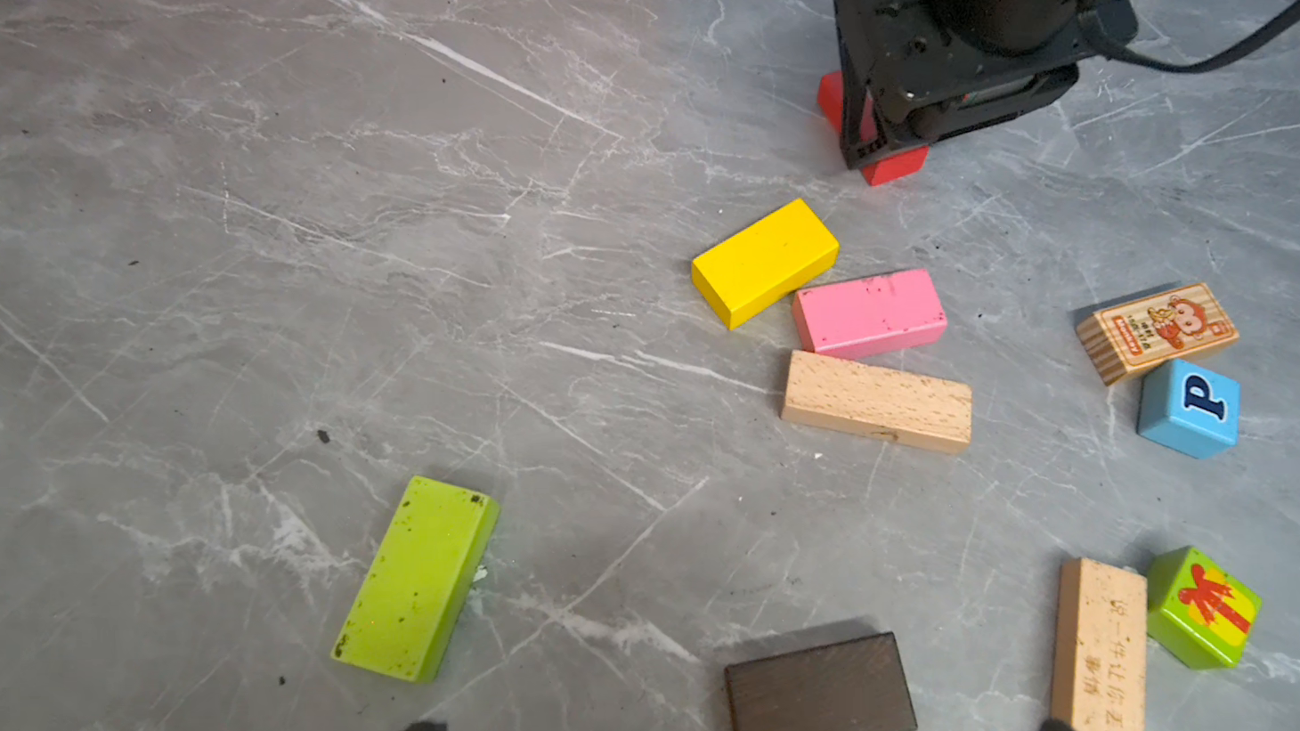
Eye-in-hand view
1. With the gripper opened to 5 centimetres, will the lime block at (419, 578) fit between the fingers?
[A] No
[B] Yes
[B]
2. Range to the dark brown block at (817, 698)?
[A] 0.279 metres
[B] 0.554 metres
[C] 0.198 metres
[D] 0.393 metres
[C]
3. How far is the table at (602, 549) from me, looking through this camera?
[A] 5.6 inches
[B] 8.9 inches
[B]
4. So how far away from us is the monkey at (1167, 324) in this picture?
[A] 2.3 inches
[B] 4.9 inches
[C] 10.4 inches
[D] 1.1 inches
[C]
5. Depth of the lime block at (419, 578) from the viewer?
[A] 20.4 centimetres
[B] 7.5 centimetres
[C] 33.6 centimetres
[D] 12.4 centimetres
[A]
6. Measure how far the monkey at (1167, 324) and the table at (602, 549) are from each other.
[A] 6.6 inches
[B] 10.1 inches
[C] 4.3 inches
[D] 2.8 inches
[B]
